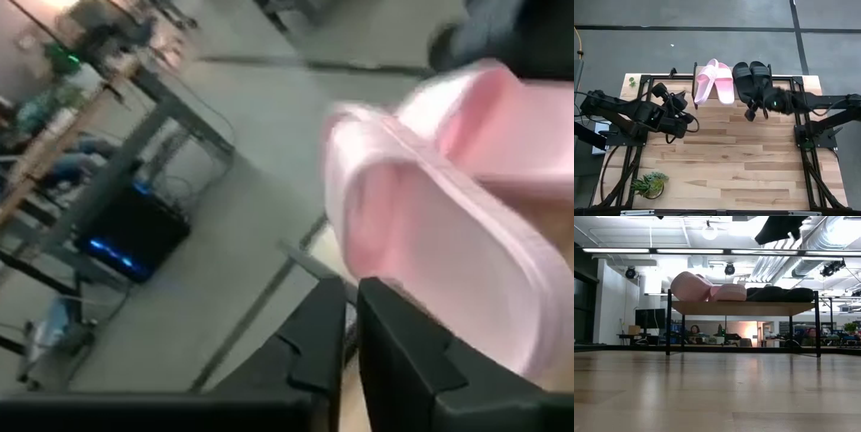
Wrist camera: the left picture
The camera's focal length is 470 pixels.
Query: Depth-wise, how much farther is point <209, 141> than point <413, 84> (feet)?
Result: 2.1 ft.
Query: Point <413, 84> to point <220, 332>, how far (feet)?
Result: 4.9 ft.
Query: What's the camera depth reading for point <220, 332> (feet)?
Result: 6.9 ft.
